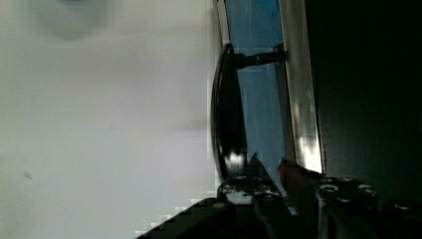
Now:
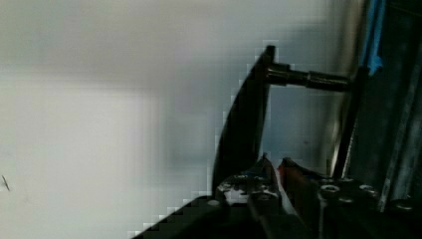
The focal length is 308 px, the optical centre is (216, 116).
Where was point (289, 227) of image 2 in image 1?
on the gripper
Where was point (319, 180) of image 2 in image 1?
on the gripper
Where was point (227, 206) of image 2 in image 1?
on the gripper
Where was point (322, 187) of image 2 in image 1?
on the gripper
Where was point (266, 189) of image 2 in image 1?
on the gripper
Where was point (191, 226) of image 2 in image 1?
on the gripper
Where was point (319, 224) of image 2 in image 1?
on the gripper
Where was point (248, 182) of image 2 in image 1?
on the gripper
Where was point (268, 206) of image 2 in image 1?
on the gripper
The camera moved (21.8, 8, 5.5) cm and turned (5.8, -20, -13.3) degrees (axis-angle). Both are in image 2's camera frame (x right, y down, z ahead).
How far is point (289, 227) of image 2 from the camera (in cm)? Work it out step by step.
Same point in image 1: it moves with the camera, so can't triangulate
Depth by eye ≈ 8.3 cm
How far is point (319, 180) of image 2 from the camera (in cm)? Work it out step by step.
Same point in image 1: it moves with the camera, so can't triangulate
Depth by eye ≈ 13.8 cm
